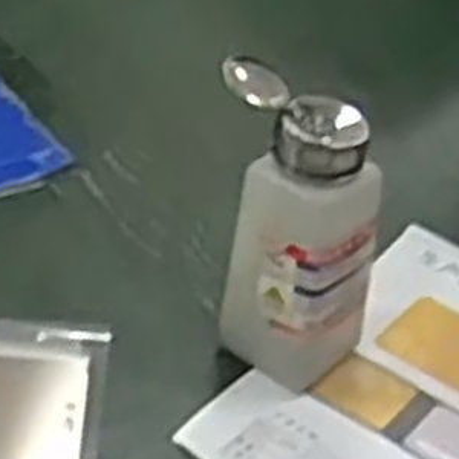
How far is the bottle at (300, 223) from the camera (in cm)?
54.6
